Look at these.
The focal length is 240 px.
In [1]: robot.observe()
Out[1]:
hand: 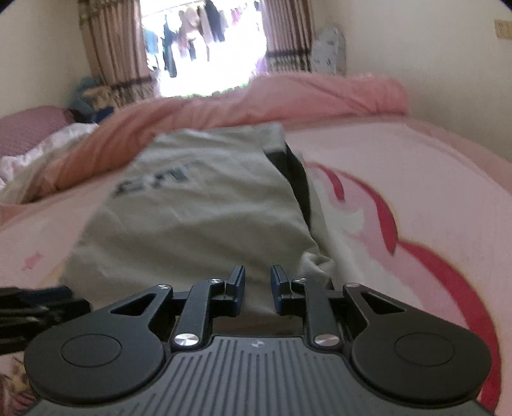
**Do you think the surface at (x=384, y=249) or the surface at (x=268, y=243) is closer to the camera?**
The surface at (x=268, y=243) is the nearer one.

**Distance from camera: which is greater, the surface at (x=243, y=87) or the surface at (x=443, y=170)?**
Looks like the surface at (x=243, y=87).

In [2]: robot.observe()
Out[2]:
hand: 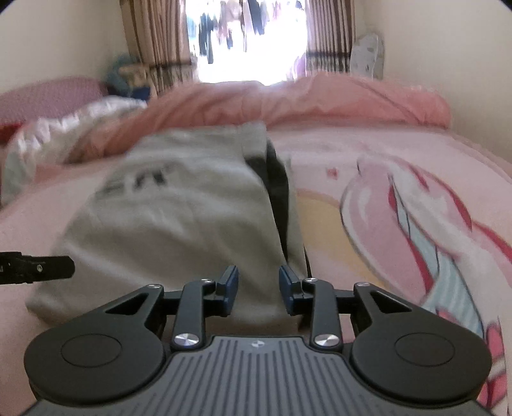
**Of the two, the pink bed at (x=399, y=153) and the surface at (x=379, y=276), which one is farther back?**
The farther one is the pink bed at (x=399, y=153).

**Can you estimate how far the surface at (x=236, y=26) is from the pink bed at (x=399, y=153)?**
Roughly 2.970 m in a straight line.

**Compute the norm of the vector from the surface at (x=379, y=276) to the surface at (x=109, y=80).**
Close to 2.714 m.

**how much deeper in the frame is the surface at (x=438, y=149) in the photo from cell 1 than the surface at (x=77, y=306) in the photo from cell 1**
The surface at (x=438, y=149) in the photo from cell 1 sits 0.217 m further back.

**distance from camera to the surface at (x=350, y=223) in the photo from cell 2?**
About 0.268 m from the camera.

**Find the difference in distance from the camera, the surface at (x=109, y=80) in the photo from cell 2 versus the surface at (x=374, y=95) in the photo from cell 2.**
The surface at (x=109, y=80) in the photo from cell 2 is farther by 1.091 m.

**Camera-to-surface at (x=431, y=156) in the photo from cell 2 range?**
It's about 0.410 m away.

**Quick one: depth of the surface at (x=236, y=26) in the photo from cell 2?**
2.273 m or so.

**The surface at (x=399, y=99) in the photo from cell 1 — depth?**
Around 0.619 m.

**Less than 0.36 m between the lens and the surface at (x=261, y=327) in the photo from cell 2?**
Yes

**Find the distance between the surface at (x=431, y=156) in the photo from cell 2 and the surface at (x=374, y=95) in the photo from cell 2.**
approx 0.402 m

